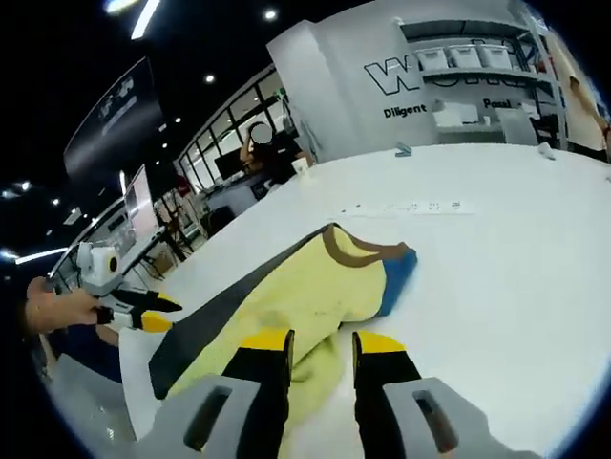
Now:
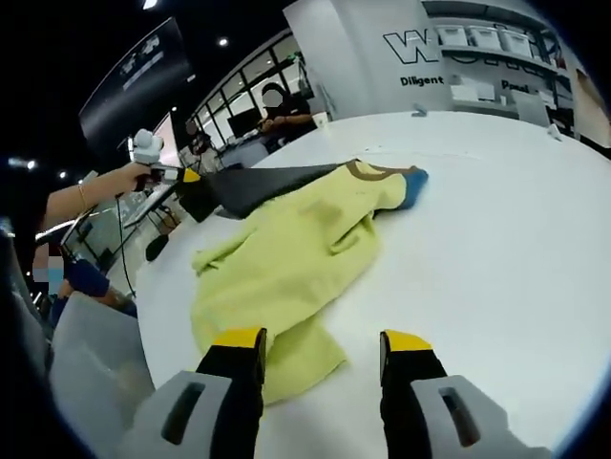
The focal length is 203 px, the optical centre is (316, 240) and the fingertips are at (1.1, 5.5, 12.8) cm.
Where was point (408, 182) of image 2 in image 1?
[388, 276]
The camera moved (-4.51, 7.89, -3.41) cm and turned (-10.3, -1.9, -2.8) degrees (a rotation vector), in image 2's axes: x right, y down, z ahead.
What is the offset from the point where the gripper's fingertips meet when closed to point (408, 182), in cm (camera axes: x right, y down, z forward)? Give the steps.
Match in image 1: (388, 276)
Lens distortion: too large to triangulate
Depth ≈ 24.4 cm
Right of the camera ≈ 12.3 cm
Down from the camera ≈ -7.8 cm
From the fingertips = (right, down, depth) - fingertips = (12.3, -7.8, 24.4) - (1.1, 5.5, 12.8) = (11.2, -13.3, 11.6) cm
Would closing now pinch that exact spot? no
